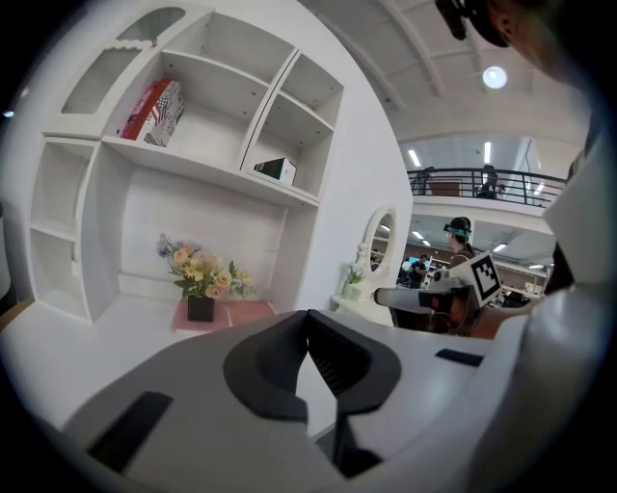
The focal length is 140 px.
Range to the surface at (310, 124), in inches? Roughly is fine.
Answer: 19
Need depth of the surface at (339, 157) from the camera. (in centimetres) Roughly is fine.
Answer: 86
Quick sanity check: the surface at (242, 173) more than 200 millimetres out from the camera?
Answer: Yes.
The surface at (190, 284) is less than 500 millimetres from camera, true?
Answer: Yes.
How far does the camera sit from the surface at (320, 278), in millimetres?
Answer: 954
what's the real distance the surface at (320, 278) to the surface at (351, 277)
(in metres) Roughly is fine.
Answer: 0.24
